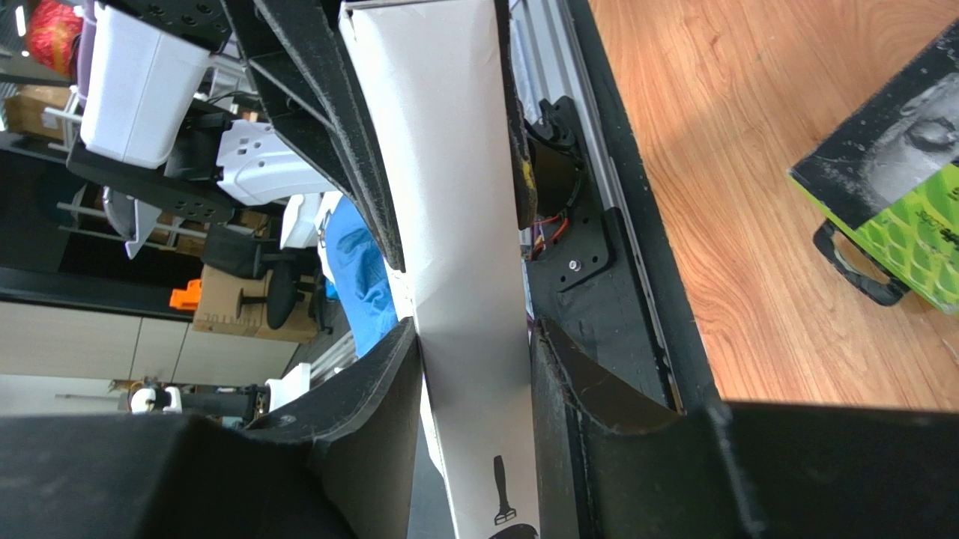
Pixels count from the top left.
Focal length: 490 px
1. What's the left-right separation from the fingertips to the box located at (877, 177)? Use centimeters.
right 18.9
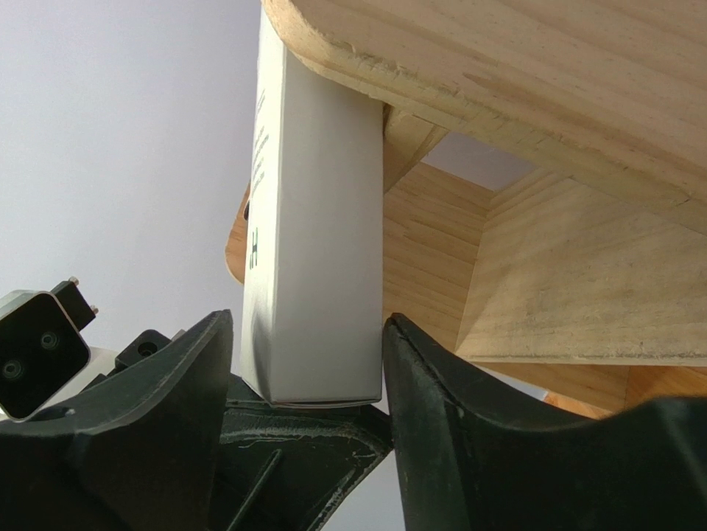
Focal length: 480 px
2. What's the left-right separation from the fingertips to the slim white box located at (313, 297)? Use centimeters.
right 0.3
